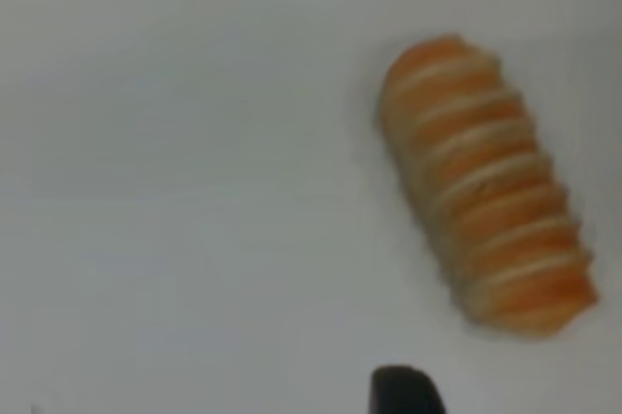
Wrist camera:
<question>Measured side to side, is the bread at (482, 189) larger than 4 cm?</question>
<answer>yes</answer>
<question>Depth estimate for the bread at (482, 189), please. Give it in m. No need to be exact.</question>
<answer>0.44 m</answer>
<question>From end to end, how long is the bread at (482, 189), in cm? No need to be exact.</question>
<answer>15 cm</answer>
